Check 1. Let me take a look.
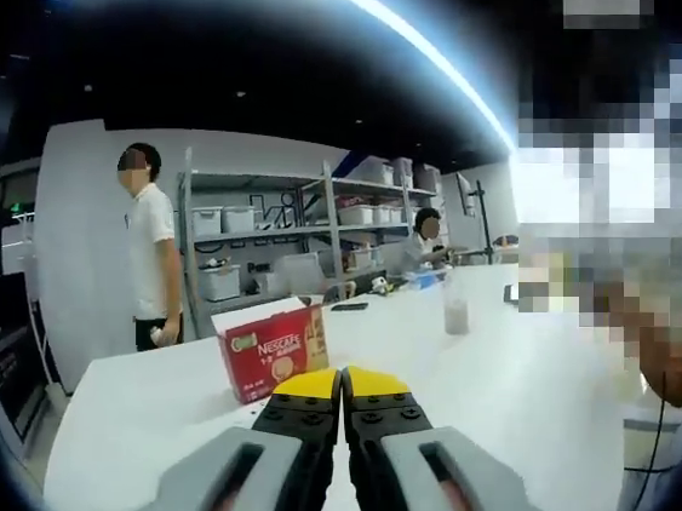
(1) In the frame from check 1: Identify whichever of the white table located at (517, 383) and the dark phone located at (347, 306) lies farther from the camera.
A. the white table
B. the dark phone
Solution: B
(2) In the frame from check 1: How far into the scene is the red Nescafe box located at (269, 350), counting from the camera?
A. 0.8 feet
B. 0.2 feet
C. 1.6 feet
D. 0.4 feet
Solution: C
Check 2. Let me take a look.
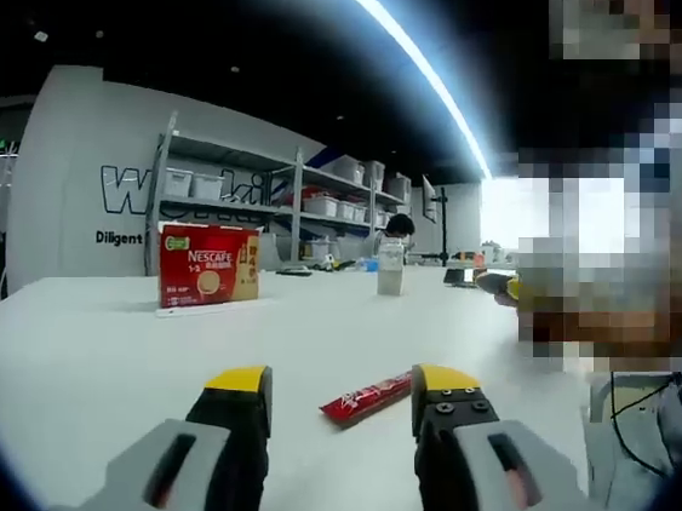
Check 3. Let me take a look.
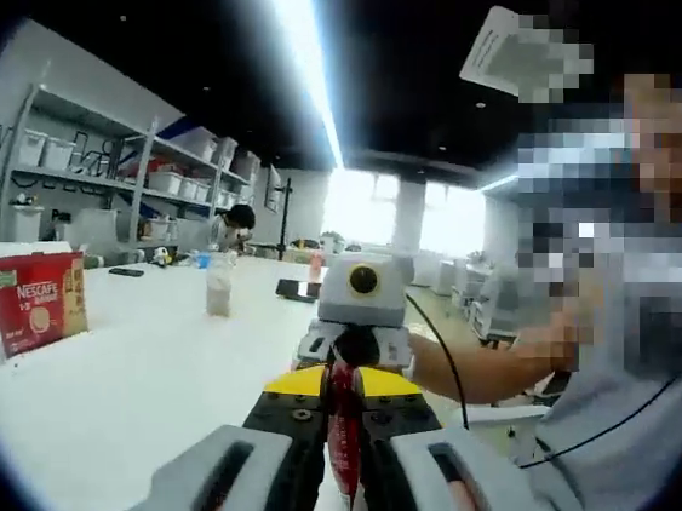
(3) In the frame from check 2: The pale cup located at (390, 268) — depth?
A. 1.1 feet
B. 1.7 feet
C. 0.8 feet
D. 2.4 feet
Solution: D
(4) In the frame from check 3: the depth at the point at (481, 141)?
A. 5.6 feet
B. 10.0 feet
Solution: B
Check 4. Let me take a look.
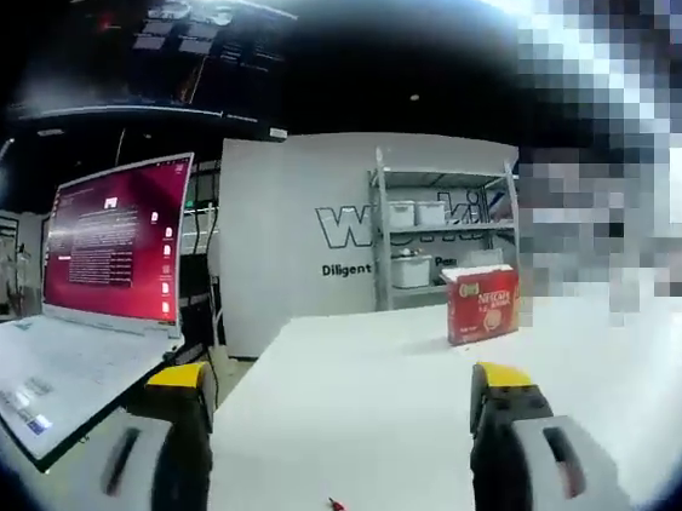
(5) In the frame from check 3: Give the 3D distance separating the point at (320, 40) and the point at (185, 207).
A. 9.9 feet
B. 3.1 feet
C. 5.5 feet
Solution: A
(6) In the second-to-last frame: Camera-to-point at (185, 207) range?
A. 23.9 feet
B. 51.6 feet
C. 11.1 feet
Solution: C
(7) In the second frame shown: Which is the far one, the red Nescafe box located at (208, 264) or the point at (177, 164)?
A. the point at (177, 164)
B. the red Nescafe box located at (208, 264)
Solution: A
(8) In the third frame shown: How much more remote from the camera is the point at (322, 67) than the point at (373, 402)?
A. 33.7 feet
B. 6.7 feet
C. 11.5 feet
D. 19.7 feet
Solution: B
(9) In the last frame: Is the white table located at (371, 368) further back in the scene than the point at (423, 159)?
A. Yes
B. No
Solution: B
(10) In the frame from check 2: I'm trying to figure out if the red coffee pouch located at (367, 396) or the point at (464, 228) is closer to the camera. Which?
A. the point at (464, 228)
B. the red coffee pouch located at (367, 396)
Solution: B
